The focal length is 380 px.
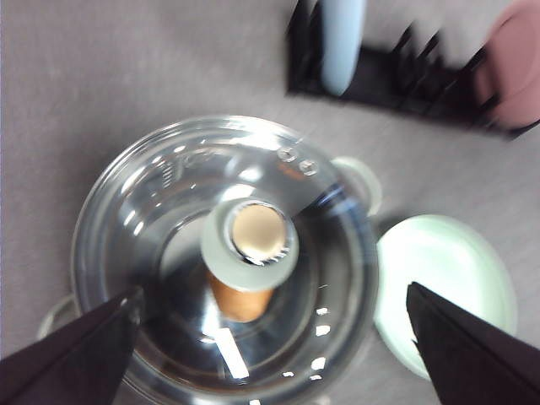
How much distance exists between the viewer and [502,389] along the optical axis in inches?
3.12

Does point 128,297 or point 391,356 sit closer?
point 128,297

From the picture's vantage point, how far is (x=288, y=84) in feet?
1.83

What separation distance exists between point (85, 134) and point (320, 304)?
33.3 cm

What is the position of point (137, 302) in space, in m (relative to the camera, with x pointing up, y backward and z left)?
(-0.030, -0.116, 0.043)

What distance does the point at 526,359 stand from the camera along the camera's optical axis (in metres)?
0.08

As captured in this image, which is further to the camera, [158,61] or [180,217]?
[158,61]

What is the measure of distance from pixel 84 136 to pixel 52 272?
16.0cm

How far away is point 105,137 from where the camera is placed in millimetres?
458

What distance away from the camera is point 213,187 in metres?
0.41

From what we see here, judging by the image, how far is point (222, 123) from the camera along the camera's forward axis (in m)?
0.34

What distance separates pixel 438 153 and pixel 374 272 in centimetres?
33.9

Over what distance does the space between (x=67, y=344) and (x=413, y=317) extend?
0.314 feet

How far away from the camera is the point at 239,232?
257 mm

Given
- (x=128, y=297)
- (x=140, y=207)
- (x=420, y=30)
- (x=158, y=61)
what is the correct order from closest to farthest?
(x=128, y=297) < (x=140, y=207) < (x=158, y=61) < (x=420, y=30)

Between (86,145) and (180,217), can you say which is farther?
(86,145)

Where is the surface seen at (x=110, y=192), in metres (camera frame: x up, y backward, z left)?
(0.007, -0.301, 0.133)

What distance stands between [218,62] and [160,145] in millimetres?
271

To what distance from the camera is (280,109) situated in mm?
547

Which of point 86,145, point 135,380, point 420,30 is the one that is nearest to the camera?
point 135,380

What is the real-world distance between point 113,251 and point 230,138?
14.0 centimetres

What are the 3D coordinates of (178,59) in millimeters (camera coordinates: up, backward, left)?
(196, -530, 141)

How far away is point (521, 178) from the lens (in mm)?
632
